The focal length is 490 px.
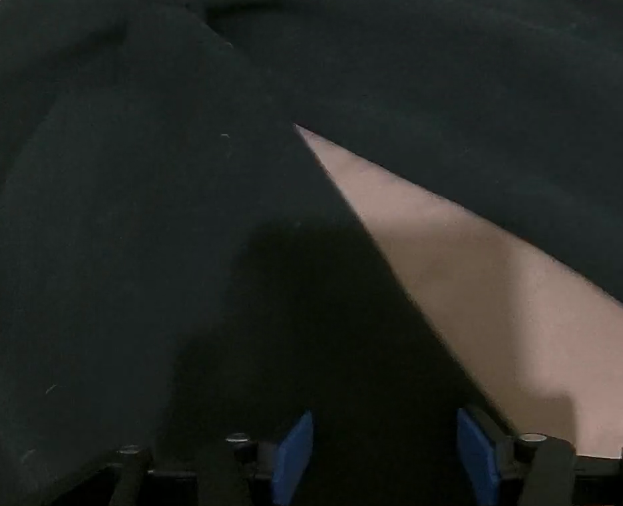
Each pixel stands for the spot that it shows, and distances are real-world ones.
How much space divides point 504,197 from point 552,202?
19 millimetres

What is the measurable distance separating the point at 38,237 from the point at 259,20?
170mm

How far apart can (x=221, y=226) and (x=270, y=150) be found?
40 mm

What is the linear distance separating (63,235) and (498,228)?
0.199 m

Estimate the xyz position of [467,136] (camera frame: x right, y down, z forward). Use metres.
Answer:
(0.066, -0.051, 0.205)

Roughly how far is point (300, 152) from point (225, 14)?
13.8 cm

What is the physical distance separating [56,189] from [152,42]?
92mm

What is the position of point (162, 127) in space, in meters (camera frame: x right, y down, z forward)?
(-0.071, -0.060, 0.225)

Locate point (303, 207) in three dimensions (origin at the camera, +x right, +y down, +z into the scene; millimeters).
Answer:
(-3, -18, 194)

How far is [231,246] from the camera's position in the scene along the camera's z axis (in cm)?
19.0

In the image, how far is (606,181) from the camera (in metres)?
0.180

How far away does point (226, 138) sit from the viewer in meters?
0.214

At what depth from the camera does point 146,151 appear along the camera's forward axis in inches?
8.69

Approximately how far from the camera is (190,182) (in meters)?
0.208

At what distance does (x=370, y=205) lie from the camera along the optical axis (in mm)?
201

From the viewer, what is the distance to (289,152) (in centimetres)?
20.8

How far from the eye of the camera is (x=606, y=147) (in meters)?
0.185

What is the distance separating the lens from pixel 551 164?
0.624 feet
